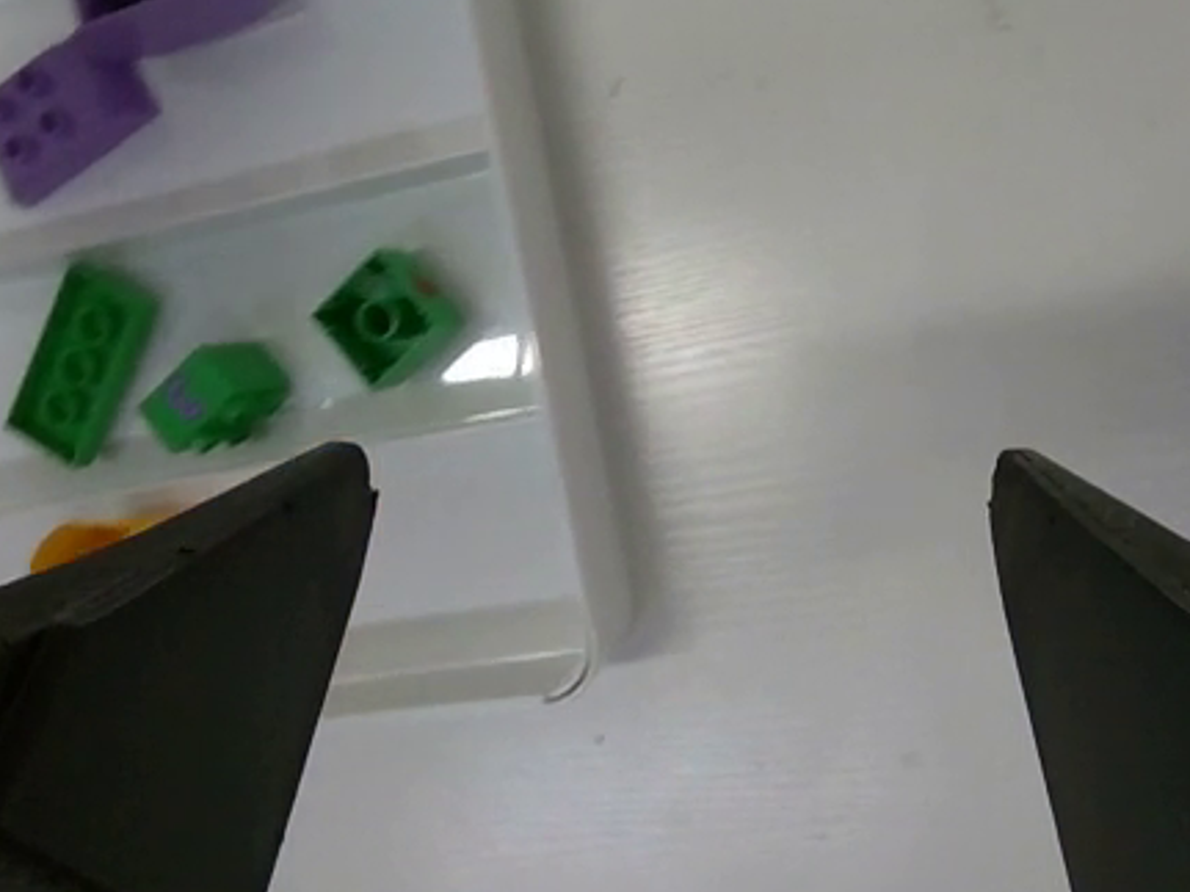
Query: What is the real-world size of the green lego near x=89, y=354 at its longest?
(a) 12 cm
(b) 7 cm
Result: b
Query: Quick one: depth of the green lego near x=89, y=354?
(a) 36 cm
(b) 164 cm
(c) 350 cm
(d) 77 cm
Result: a
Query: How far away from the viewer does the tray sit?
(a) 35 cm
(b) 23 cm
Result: a
